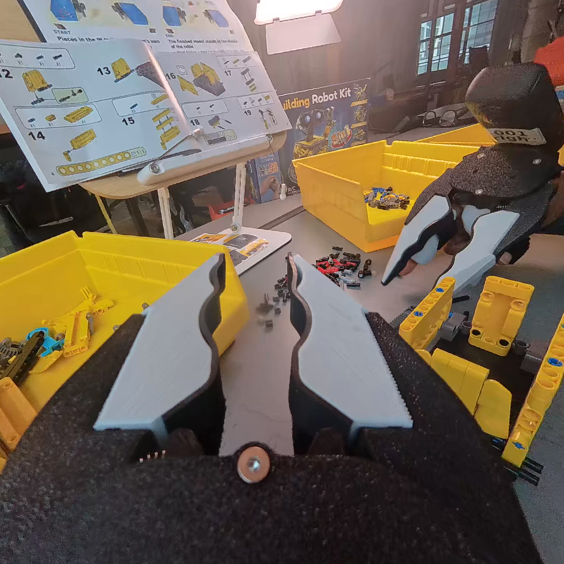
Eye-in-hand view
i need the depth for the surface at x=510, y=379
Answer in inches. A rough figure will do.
Its depth is about 8 inches.
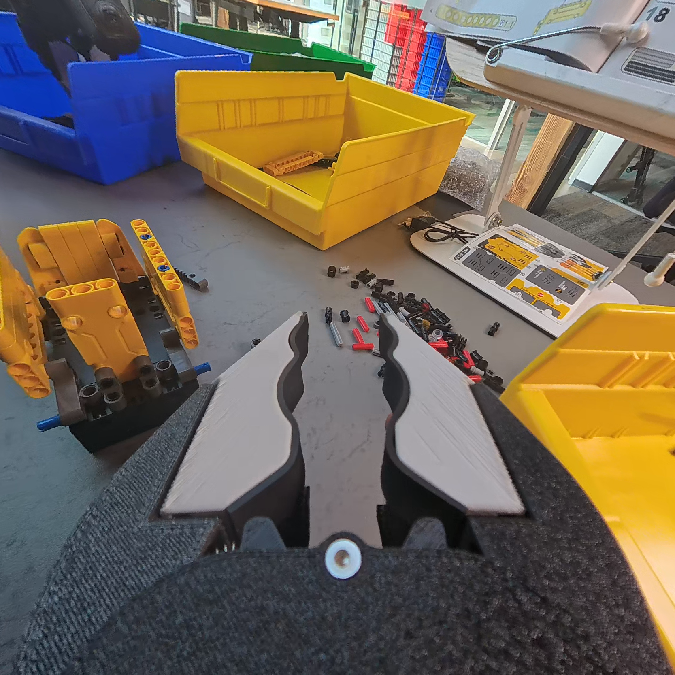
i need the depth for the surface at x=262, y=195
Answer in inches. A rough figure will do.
Its depth is about 13 inches.
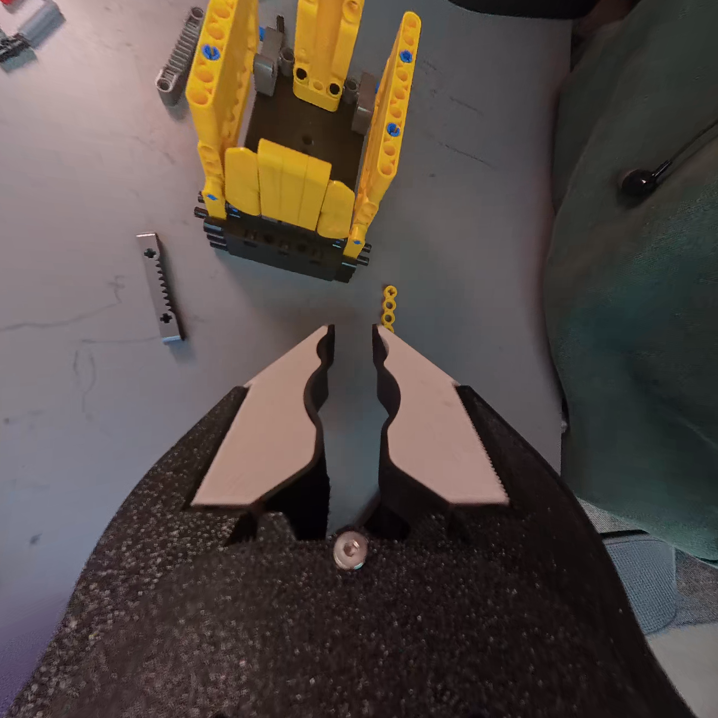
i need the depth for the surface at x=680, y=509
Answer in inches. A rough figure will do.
Its depth is about 7 inches.
